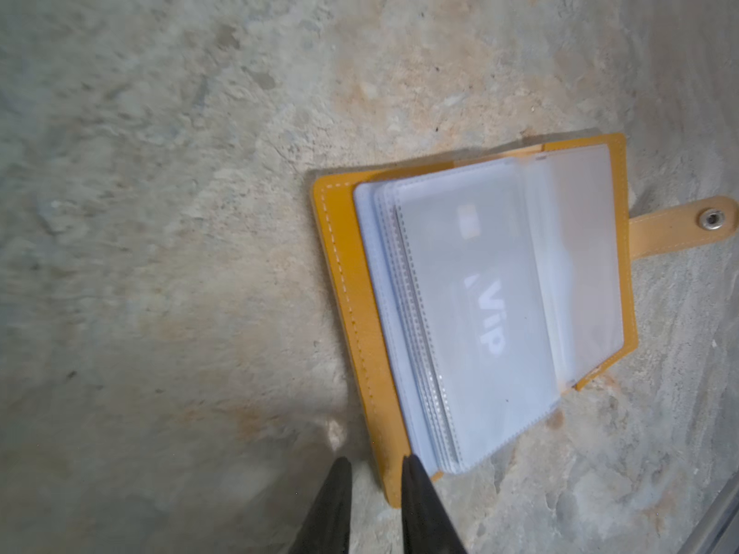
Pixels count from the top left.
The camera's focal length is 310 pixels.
- Work out whether the spot at pixel (x=190, y=456) or the grey Vip card @ (x=485, y=307) is the more distant one. Reply in plain English.
- That would be the grey Vip card @ (x=485, y=307).
- From where this photo was taken, how far away is the spot at pixel (x=415, y=129)? Reply in plain English.
- Looks like 4.6 inches.
- Checking: how far is the spot at pixel (x=48, y=312) from my camera right now? Reply in plain English.
- I'd say 2.9 inches.
